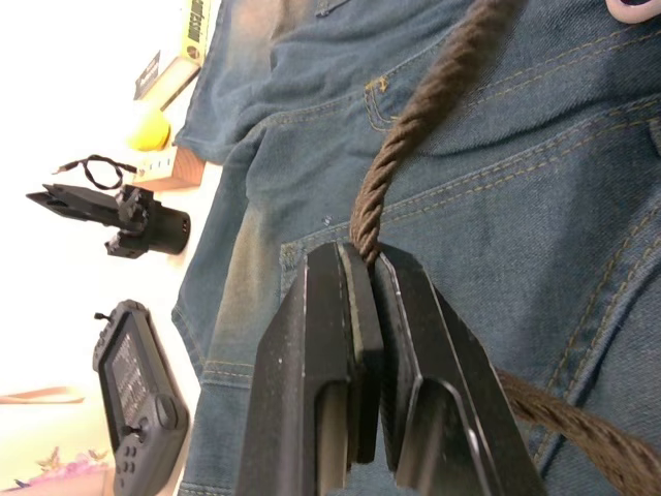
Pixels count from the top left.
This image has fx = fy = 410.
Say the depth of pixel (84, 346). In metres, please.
About 0.496 metres
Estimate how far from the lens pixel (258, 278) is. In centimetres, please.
About 28.3 centimetres
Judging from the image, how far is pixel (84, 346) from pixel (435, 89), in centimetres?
About 54.9 centimetres
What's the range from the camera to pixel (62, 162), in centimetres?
About 52.4 centimetres
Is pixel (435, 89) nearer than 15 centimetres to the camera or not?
Yes
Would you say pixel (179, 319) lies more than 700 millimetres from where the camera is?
No
